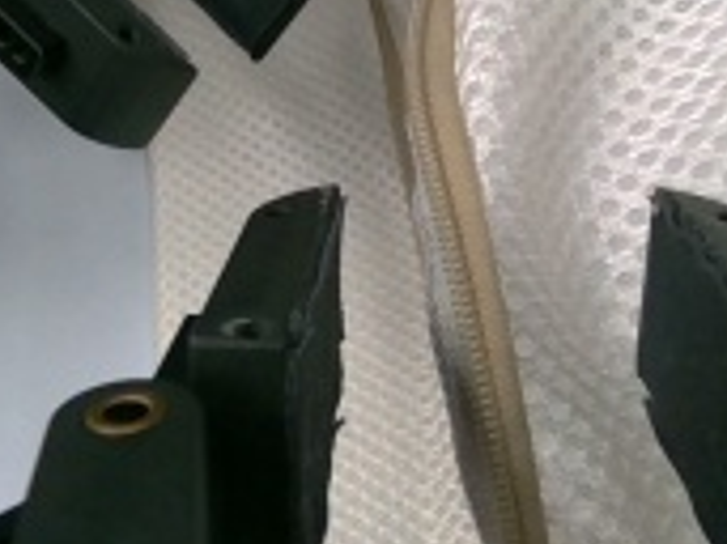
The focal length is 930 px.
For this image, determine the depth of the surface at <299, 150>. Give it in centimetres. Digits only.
24.7
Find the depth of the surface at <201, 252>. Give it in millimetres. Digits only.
241
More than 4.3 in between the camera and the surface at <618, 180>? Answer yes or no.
yes
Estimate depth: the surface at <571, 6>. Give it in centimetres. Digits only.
16.7
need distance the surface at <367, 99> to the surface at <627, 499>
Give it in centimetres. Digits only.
14.4
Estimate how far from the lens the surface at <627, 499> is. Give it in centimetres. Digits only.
13.2
